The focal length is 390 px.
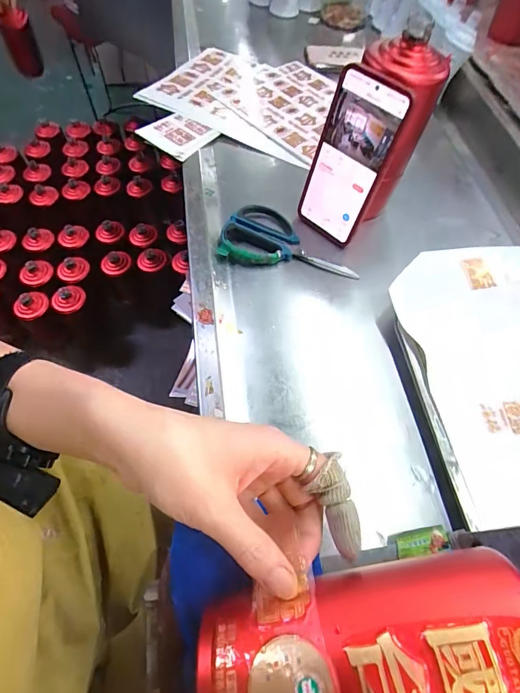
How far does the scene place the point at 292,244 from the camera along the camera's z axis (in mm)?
460

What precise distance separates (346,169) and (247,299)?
0.18 meters

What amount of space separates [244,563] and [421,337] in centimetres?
28.8

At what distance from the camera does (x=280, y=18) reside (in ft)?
2.80

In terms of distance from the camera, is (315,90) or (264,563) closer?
(264,563)

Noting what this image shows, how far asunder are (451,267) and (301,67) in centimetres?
53.2

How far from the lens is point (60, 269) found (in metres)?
0.97

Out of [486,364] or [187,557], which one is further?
[486,364]

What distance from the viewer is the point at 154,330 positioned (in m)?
1.13

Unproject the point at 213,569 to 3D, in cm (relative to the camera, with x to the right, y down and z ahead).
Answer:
(-2.9, 14.0, 24.2)

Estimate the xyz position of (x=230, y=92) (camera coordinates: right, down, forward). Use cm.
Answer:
(-4.9, -41.9, 63.5)

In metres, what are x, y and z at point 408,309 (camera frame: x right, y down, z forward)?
(0.155, -0.039, 0.403)

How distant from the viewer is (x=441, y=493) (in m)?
0.34

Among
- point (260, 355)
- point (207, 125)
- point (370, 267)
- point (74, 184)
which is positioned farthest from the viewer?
point (74, 184)

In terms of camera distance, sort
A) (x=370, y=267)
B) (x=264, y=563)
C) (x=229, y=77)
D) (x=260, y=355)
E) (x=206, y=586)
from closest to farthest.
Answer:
(x=264, y=563) < (x=206, y=586) < (x=260, y=355) < (x=370, y=267) < (x=229, y=77)

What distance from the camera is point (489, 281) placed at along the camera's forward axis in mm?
422

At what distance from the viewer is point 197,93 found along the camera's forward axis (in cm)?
61.7

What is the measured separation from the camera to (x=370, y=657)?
0.566ft

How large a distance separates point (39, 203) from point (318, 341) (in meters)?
1.06

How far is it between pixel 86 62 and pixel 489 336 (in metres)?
1.90

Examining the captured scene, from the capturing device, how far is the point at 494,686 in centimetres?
16.2

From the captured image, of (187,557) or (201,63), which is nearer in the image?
(187,557)

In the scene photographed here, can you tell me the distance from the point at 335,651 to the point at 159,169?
4.081 feet
